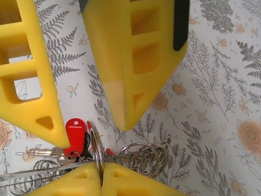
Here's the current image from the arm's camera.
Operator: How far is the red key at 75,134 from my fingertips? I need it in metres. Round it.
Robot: 0.15 metres
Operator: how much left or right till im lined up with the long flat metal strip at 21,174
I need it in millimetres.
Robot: left by 79 millimetres
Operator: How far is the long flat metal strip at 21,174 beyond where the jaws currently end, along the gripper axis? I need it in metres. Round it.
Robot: 0.10 metres
